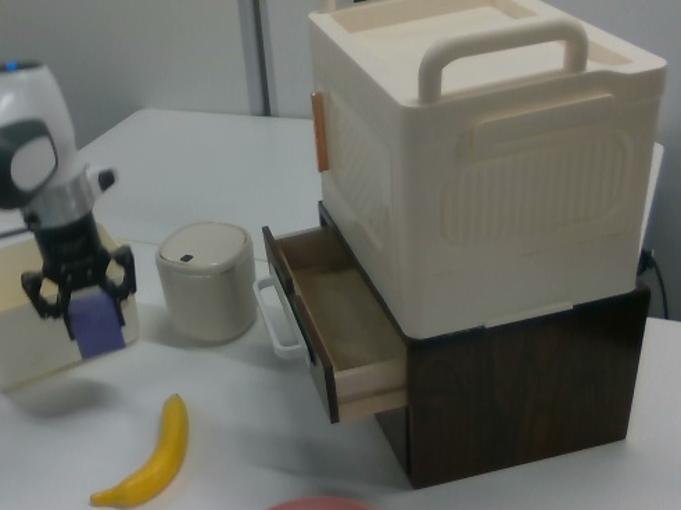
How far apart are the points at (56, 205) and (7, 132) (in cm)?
12.4
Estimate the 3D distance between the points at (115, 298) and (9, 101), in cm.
29.6
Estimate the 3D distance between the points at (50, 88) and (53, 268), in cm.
22.5
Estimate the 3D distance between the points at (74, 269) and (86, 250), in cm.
4.4
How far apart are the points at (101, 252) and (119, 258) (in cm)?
2.7
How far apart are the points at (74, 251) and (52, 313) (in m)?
0.109
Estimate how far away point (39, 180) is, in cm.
87.4
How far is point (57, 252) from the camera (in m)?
0.990
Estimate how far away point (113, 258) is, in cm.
104.5
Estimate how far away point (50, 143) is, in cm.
88.7
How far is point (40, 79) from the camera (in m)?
0.889
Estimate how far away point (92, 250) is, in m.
1.005
